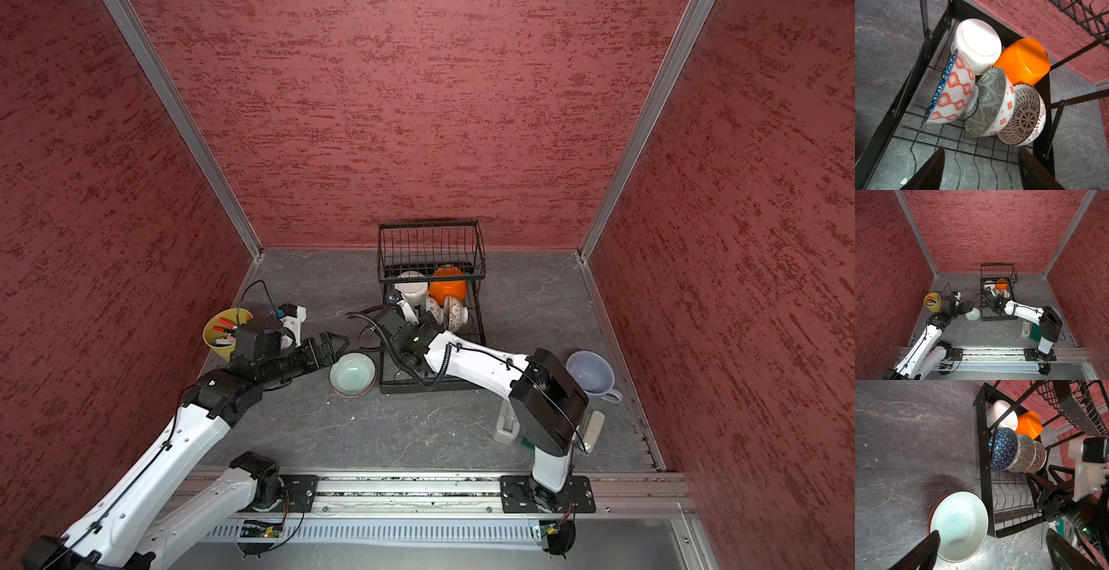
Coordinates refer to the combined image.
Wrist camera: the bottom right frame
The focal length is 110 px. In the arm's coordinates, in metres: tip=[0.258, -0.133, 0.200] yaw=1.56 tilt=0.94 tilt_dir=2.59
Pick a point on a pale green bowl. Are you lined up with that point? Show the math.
Pale green bowl: pixel (959, 524)
Going straight down, the gripper lands at: (945, 521)
Error right in the image ≈ 0.032 m
Error up in the image ≈ -0.008 m
Image right, in the arm's axes = (cos(yaw), sin(yaw)) = (cos(1.56), sin(1.56)) = (0.011, 1.000)
Image up, in the arm's axes = (-sin(yaw), cos(yaw)) = (-1.000, 0.011)
Move = error right × image right + error up × image up = 0.032 × (0.011, 1.000) + (-0.008) × (-1.000, 0.011) = (0.008, 0.032) m
Goal = tip + move = (0.258, -0.133) + (0.008, 0.032) = (0.266, -0.101) m
Distance to move = √(0.008² + 0.032²) = 0.033 m
Lined up (within 0.02 m)? 0.033 ≥ 0.02, so no
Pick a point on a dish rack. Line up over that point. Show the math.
Dish rack: pixel (983, 454)
Going straight down, the gripper lands at: (945, 521)
Error right in the image ≈ 0.073 m
Error up in the image ≈ 0.155 m
Image right, in the arm's axes = (cos(yaw), sin(yaw)) = (cos(1.56), sin(1.56)) = (0.011, 1.000)
Image up, in the arm's axes = (-sin(yaw), cos(yaw)) = (-1.000, 0.011)
Move = error right × image right + error up × image up = 0.073 × (0.011, 1.000) + 0.155 × (-1.000, 0.011) = (-0.154, 0.075) m
Goal = tip + move = (0.258, -0.133) + (-0.154, 0.075) = (0.104, -0.058) m
Distance to move = √((-0.154)² + 0.075²) = 0.171 m
Already lined up (within 0.02 m)? 0.171 ≥ 0.02, so no
